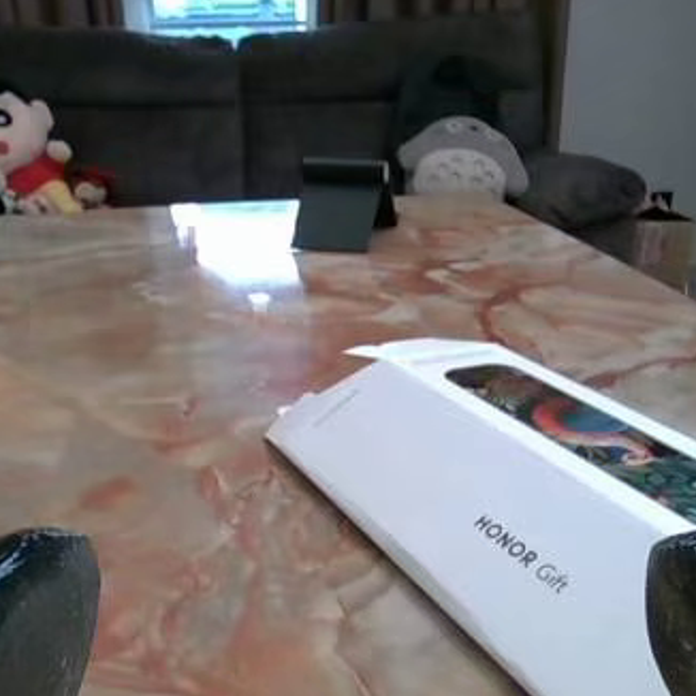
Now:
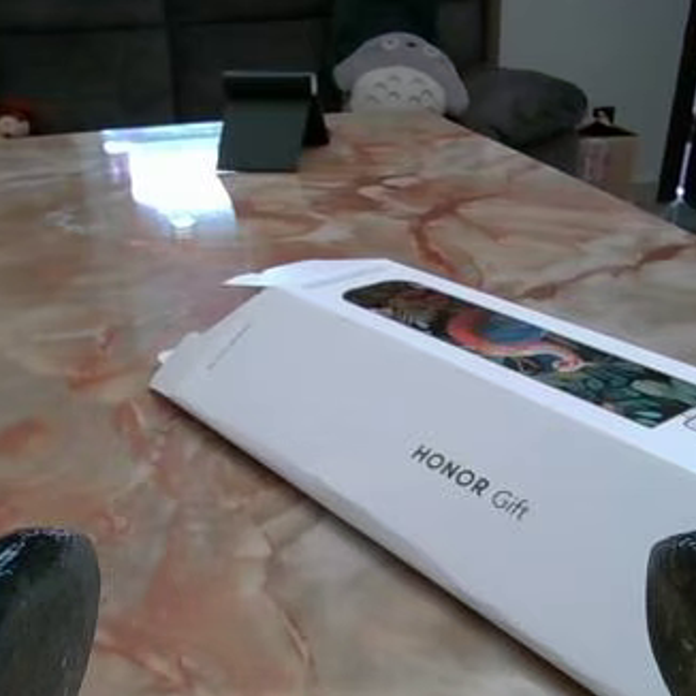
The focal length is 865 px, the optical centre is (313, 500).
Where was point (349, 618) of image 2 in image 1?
[415, 682]
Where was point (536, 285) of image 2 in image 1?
[597, 373]
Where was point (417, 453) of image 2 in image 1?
[479, 522]
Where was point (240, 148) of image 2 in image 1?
[314, 229]
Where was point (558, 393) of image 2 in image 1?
[616, 483]
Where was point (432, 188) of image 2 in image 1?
[495, 274]
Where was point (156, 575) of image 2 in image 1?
[238, 631]
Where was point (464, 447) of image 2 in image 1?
[520, 522]
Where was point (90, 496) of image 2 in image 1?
[176, 554]
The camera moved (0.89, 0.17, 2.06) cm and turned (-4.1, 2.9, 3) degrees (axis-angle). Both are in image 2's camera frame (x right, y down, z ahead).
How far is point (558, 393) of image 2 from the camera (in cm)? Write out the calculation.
In image 1: (616, 483)
Lens distortion: small
With the camera's turn undone = (616, 483) rotated by (4.1, -2.9, -3) degrees = (566, 407)
Disparity in y = 407 - 393 = 14 px
Pixels from centre = 407 - 500 = -93 px
Depth = (focal length * move down - pixels from centre * move ahead) / disparity = (865 * 0.17 - (-93) * 2.06) / 14 = (147.05 - (-191.58)) / 14 = 338.63 / 14 = 24.2 cm
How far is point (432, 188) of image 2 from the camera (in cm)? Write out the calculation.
In image 1: (495, 274)
Lens distortion: small
With the camera's turn undone = (495, 274) rotated by (4.1, -2.9, -3) degrees = (439, 201)
Disparity in y = 201 - 188 = 13 px
Pixels from centre = 201 - 500 = -299 px
Depth = (focal length * move down - pixels from centre * move ahead) / disparity = (865 * 0.17 - (-299) * 2.06) / 13 = (147.05 - (-615.94)) / 13 = 762.99 / 13 = 58.7 cm
